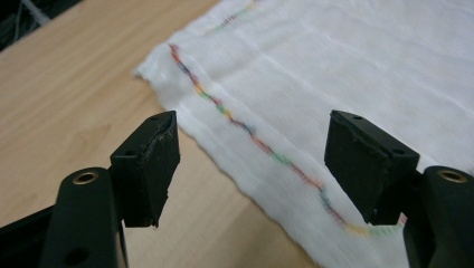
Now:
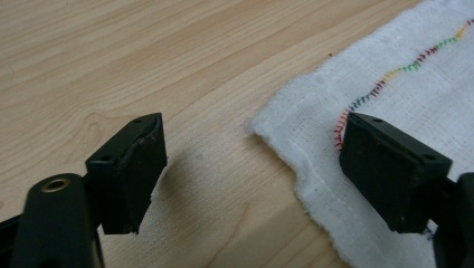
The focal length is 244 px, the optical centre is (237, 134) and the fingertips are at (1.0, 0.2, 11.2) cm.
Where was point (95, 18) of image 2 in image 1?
[68, 75]
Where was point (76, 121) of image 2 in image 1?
[70, 140]
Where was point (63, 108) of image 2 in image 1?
[59, 135]
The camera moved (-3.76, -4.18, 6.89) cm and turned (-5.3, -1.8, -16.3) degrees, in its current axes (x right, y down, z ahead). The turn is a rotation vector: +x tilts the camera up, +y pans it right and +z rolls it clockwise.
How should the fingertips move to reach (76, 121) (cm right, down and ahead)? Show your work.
Match in image 1: (70, 140)
Lens distortion: small
Without the rotation = (70, 140) rotated by (5.3, 1.8, 16.3) degrees = (87, 72)
Parallax in y = 72 − 121 = -49 px
Pixels from centre = 72 − 134 = -62 px
Depth = (focal length × move down − pixels from centre × move ahead) ÷ parallax = (244 × (-4.18) − (-62) × 6.89) ÷ (-49) = (-1019.92 − (-427.18)) ÷ (-49) = -592.74 ÷ (-49) = 12.1 cm
Right of the camera = (x − centre x) × depth ÷ focal length = (76 − 237) × 12.1 ÷ 244 = -8.0 cm
Down from the camera = (y − centre y) × depth ÷ focal length = (121 − 134) × 12.1 ÷ 244 = -0.6 cm
Offset = (right, down, depth) − fingertips = (-8.0, -0.6, 12.1) − (1.0, 0.2, 11.2) = (-9.0, -0.8, 0.9) cm
Between the fingers? no
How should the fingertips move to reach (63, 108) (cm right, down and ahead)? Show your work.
Match in image 1: (59, 135)
Lens distortion: small
Without the rotation = (59, 135) rotated by (5.3, 1.8, 16.3) degrees = (78, 64)
Parallax in y = 64 − 108 = -44 px
Pixels from centre = 64 − 134 = -70 px
Depth = (focal length × move down − pixels from centre × move ahead) ÷ parallax = (244 × (-4.18) − (-70) × 6.89) ÷ (-44) = (-1019.92 − (-482.3)) ÷ (-44) = -537.62 ÷ (-44) = 12.2 cm
Right of the camera = (x − centre x) × depth ÷ focal length = (63 − 237) × 12.2 ÷ 244 = -8.7 cm
Down from the camera = (y − centre y) × depth ÷ focal length = (108 − 134) × 12.2 ÷ 244 = -1.3 cm
Offset = (right, down, depth) − fingertips = (-8.7, -1.3, 12.2) − (1.0, 0.2, 11.2) = (-9.7, -1.5, 1.0) cm
Between the fingers? no
